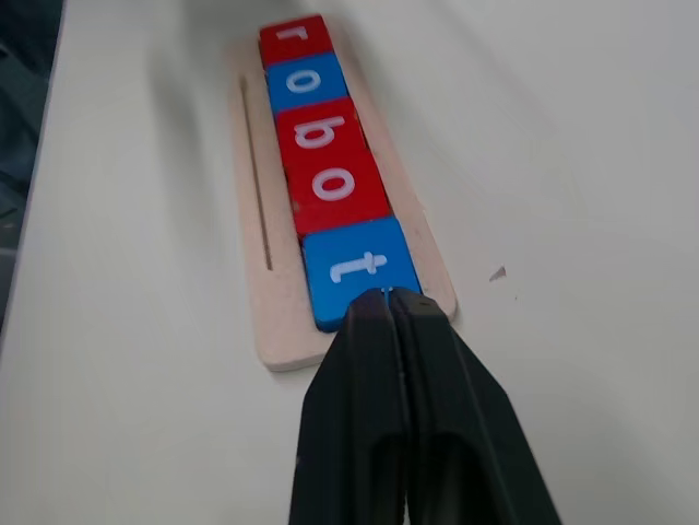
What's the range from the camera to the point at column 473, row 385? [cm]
The point at column 473, row 385 sits about 7 cm away.
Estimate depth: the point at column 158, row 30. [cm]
It's about 23 cm away.
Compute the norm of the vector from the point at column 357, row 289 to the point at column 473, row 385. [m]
Close to 0.07 m.
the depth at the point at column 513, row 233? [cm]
I'd estimate 15 cm.
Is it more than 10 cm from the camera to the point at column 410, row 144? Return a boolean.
true
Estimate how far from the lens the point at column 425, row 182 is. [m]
Close to 0.16 m.
